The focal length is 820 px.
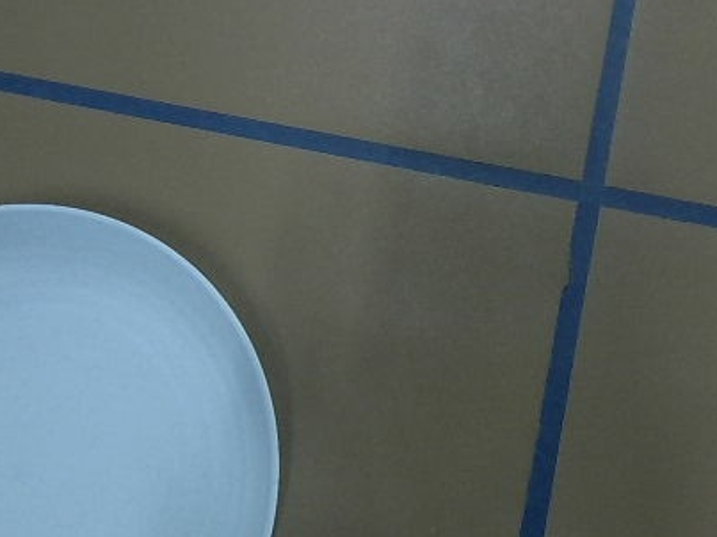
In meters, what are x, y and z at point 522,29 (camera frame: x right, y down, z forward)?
(0.079, -0.115, 0.403)

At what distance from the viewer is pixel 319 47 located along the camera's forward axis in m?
0.403

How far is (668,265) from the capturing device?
0.369 meters

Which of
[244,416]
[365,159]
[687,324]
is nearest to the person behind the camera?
[244,416]

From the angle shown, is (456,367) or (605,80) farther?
(605,80)

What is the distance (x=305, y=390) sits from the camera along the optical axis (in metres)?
0.360

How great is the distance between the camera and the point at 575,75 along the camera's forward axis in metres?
0.396

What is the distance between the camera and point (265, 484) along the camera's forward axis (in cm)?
32.8

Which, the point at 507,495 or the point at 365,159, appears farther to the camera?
the point at 365,159

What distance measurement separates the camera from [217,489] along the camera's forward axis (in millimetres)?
340

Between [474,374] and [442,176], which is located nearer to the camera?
[474,374]

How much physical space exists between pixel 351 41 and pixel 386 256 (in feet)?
0.362

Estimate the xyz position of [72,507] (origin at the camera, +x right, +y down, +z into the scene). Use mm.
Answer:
(-122, 102, 343)

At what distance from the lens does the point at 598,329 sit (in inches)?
14.27

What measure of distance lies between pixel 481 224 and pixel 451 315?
4.5cm

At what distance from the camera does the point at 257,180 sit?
1.267ft

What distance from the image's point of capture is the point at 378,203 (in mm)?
381

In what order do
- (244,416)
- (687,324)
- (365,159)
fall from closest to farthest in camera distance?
(244,416), (687,324), (365,159)

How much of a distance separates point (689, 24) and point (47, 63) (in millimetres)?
312

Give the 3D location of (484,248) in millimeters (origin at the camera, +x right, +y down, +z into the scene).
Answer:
(57, -9, 374)

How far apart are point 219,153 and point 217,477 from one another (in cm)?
15.1

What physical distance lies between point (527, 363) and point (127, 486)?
0.591 ft

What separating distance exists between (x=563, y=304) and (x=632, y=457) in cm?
7.1
